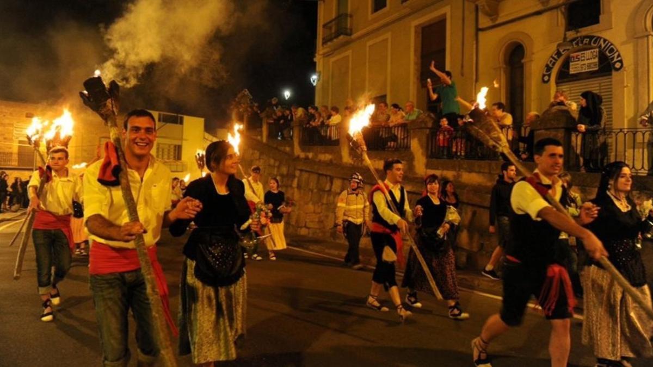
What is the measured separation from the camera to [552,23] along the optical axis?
12.0 m

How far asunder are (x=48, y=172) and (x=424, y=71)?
13646 mm

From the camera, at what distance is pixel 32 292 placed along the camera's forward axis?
693cm

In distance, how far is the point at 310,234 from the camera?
48.0 feet

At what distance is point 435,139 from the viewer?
11164 mm

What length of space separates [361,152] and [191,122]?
42228mm

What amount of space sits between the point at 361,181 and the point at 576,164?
415cm

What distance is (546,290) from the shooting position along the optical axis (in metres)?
3.67

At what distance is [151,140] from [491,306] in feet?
17.6

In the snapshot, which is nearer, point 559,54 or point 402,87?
point 559,54

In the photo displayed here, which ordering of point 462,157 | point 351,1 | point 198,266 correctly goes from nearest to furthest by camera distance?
1. point 198,266
2. point 462,157
3. point 351,1

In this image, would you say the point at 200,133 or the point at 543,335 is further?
the point at 200,133

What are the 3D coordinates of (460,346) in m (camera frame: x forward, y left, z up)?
(4.84, -1.45, -1.77)

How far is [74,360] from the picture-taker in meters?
4.32

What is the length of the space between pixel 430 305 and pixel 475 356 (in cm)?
229

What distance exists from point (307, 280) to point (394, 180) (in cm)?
298

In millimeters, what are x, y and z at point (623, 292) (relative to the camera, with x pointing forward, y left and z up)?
(4258, -2832, -1044)

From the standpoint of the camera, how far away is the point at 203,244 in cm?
342

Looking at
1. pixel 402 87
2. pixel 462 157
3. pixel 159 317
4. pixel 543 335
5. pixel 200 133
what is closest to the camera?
pixel 159 317

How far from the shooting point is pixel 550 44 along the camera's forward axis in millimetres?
12148

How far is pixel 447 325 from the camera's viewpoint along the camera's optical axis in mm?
5559

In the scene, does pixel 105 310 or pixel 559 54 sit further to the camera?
pixel 559 54

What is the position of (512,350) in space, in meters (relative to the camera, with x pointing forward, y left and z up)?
(4.74, -1.98, -1.78)
